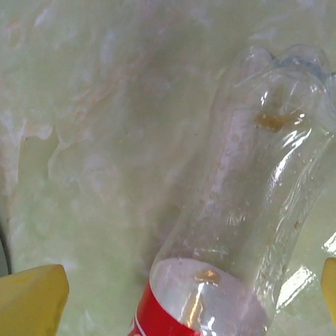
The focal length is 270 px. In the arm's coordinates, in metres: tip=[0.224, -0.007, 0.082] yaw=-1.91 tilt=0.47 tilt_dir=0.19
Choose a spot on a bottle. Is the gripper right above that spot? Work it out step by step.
Bottle: pixel (257, 210)
Where the gripper would land: (223, 224)
Offset right in the picture: about 0.020 m
Offset up in the picture: about 0.009 m
Picture right, in the arm's axes = (cos(yaw), sin(yaw)) = (cos(-1.91), sin(-1.91)) = (-0.333, -0.943)
Picture up, in the arm's axes = (-sin(yaw), cos(yaw)) = (0.943, -0.333)
Move = offset right * picture right + offset up * picture up = 0.020 * (-0.333, -0.943) + 0.009 * (0.943, -0.333) = (0.002, -0.022) m
New position = tip + move = (0.224, -0.007) + (0.002, -0.022) = (0.226, -0.029) m
Length of the move = sqrt(0.002^2 + (-0.022)^2) = 0.022 m
Lined up (within 0.02 m)? 0.022 >= 0.02, so no
